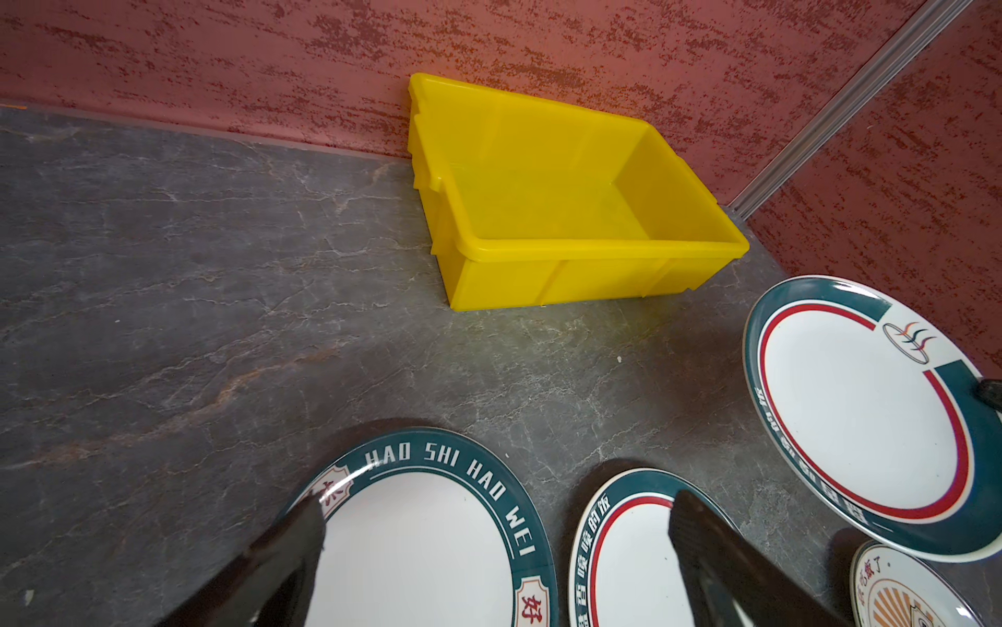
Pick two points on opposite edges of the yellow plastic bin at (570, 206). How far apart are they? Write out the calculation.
True size ≈ 24.7 cm
Edge pixels: (571, 105), (586, 300)
Size in pixels = sqrt((586 - 571)^2 + (300 - 105)^2) = 196 px
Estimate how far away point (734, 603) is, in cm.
7.2
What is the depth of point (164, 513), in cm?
20.4
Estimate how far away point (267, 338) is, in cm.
27.7
